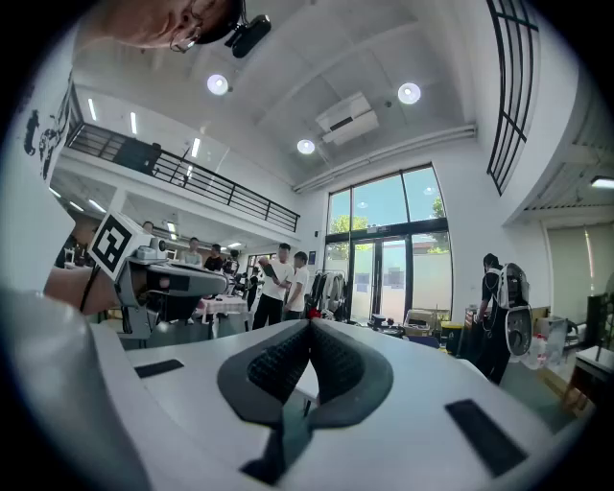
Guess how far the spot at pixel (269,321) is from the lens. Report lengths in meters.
2.563 meters
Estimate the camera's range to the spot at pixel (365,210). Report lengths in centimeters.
503.5 centimeters
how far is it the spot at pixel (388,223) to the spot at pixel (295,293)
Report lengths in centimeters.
378.1 centimeters
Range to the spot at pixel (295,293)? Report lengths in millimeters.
2198 millimeters
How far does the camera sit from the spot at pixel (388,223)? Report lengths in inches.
170.4 inches
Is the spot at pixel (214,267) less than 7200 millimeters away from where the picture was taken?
yes
